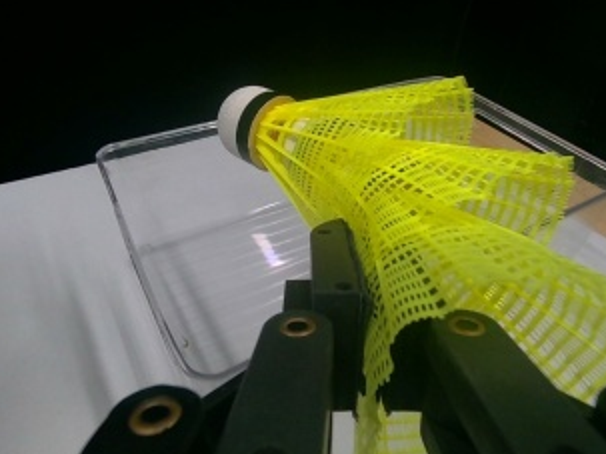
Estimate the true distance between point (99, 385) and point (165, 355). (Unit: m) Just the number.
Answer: 0.03
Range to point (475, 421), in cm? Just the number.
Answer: 6
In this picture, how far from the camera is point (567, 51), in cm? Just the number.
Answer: 118
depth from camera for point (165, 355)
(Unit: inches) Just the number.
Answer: 9
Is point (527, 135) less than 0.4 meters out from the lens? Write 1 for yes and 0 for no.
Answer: 1
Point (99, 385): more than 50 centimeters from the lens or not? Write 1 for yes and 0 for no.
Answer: 0
